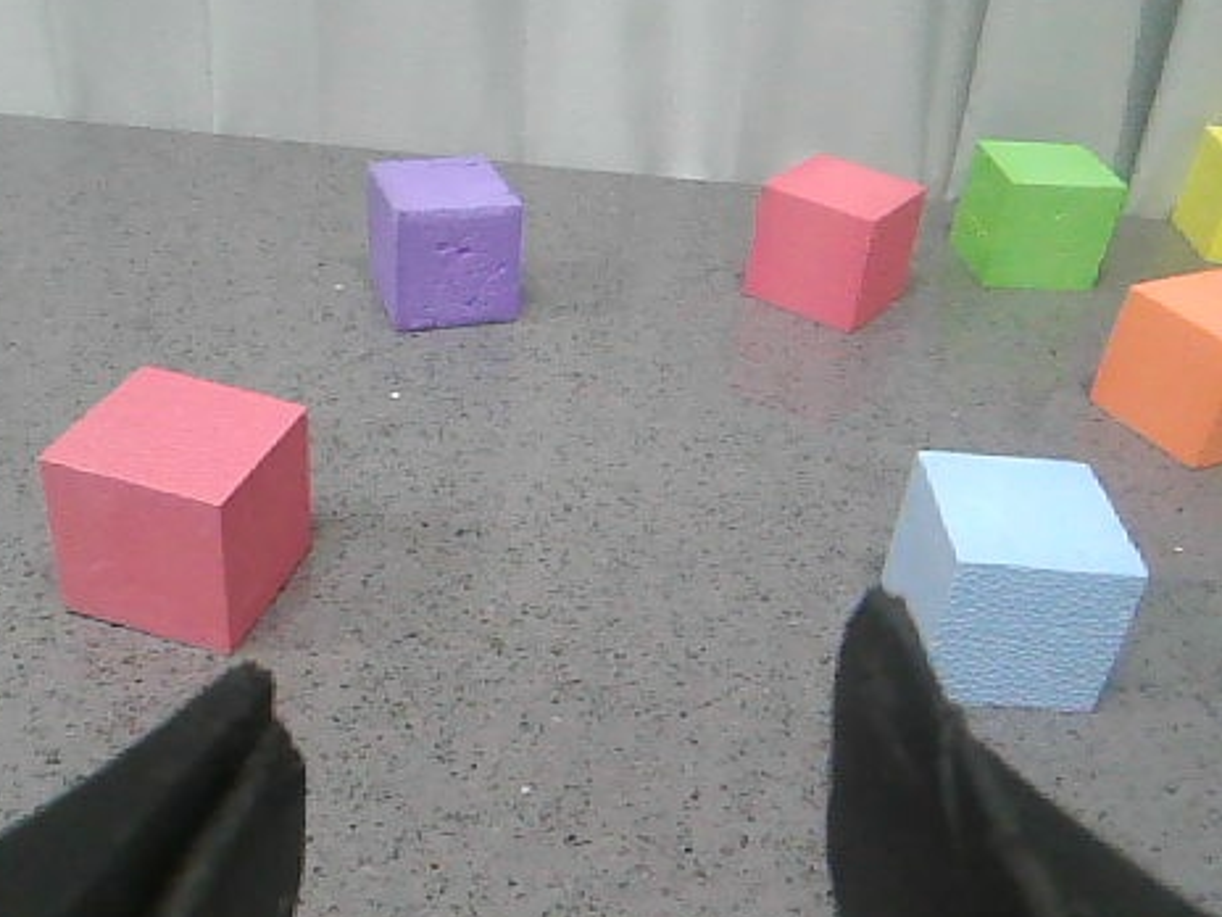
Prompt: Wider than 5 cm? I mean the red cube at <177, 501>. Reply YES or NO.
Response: YES

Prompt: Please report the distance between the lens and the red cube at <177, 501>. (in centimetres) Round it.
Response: 38 cm

